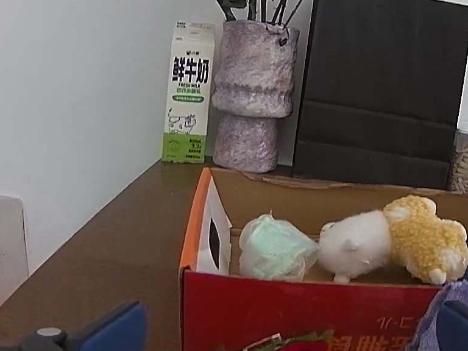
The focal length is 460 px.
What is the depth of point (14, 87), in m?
0.807
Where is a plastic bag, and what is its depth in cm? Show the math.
Position in the image: (277, 250)
Opposite edges: (239, 243), (317, 252)
Apparent span = √((317 - 239)² + (252 - 243)²) = 79 px
Real span ≈ 6.3 cm
Distance from the camera = focal length · real span / apparent span = 460 · 6.3 / 79 = 36.7 cm
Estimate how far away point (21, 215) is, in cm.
88.1
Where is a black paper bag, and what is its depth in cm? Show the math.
Position in the image: (386, 58)
Opposite edges: (304, 77), (460, 98)
Apparent span = √((460 - 304)² + (98 - 77)²) = 157 px
Real span ≈ 25.3 cm
Distance from the camera = focal length · real span / apparent span = 460 · 25.3 / 157 = 74.1 cm
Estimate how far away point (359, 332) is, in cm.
26.8
